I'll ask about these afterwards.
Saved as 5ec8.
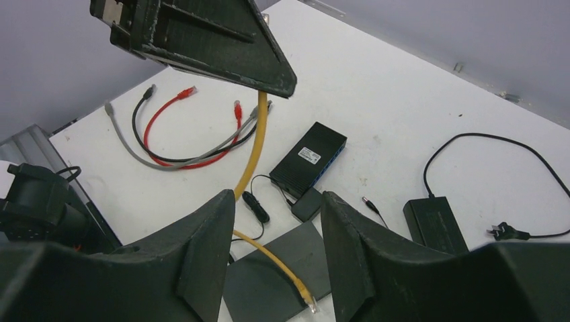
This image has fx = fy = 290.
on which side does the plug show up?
right

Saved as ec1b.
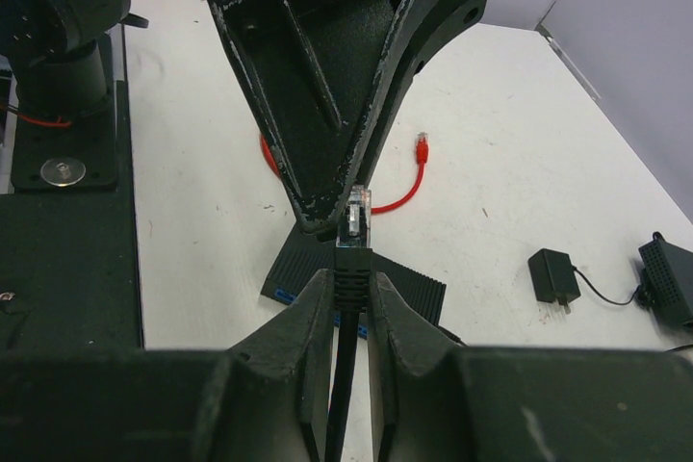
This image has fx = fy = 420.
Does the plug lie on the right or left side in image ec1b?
right

